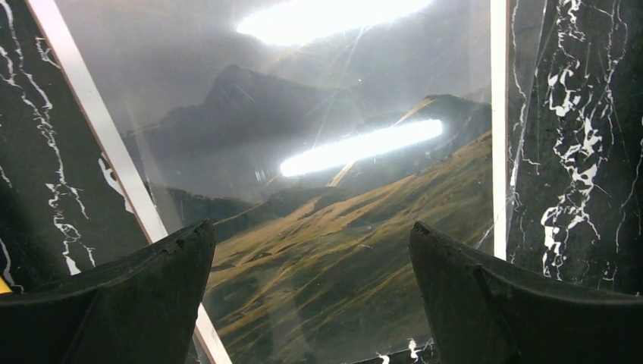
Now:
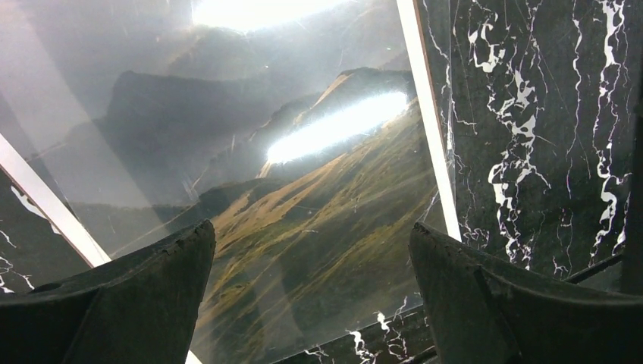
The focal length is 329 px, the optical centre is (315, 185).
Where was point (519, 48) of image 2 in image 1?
[594, 97]
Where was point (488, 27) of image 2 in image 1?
[568, 73]
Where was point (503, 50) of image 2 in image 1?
[578, 97]
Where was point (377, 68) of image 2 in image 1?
[460, 97]
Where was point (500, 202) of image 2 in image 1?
[549, 245]
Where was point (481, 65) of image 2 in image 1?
[555, 108]
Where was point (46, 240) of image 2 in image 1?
[117, 216]
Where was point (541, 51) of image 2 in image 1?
[614, 103]
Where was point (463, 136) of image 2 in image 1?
[525, 174]
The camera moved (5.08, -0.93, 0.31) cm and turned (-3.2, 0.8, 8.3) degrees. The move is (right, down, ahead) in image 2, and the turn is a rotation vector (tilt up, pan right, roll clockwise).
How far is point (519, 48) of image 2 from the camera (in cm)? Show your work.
In image 1: (594, 97)
Lens distortion: small
Without the rotation = (594, 97) rotated by (3.2, -0.8, -8.3) degrees = (575, 38)
Parallax in x = 575 - 519 = 56 px
Pixels from centre = 575 - 315 = 260 px
Depth = (focal length · move right - pixels from centre · move ahead) / parallax = (329 · 5.08 - 260 · 0.31) / 56 = (1671.32 - 80.6) / 56 = 1590.72 / 56 = 28.4 cm
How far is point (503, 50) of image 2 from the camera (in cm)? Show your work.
In image 1: (578, 97)
Lens distortion: small
Without the rotation = (578, 97) rotated by (3.2, -0.8, -8.3) degrees = (559, 41)
Parallax in x = 559 - 503 = 56 px
Pixels from centre = 559 - 315 = 244 px
Depth = (focal length · move right - pixels from centre · move ahead) / parallax = (329 · 5.08 - 244 · 0.31) / 56 = (1671.32 - 75.64) / 56 = 1595.68 / 56 = 28.5 cm
